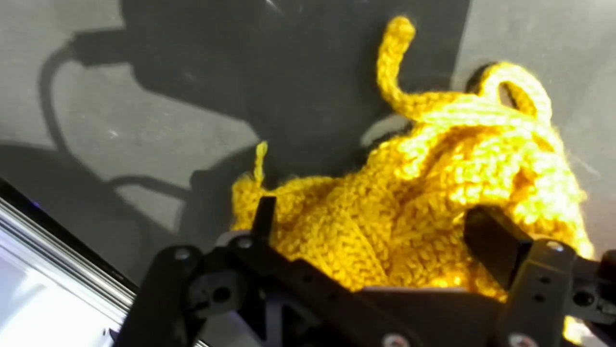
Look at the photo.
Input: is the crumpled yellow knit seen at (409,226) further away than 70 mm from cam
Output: yes
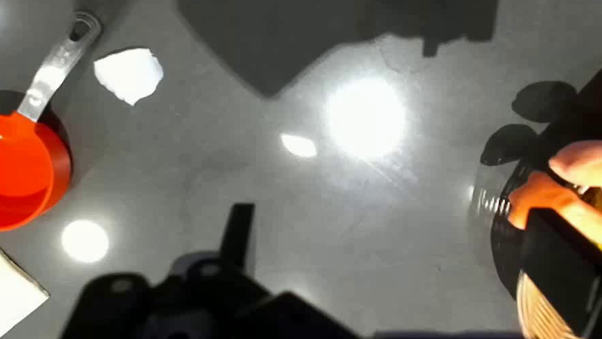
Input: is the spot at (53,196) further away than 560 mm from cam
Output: no
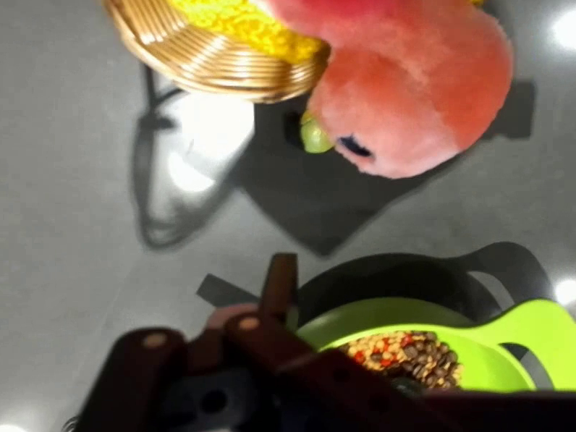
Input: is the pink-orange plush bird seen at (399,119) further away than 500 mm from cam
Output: no
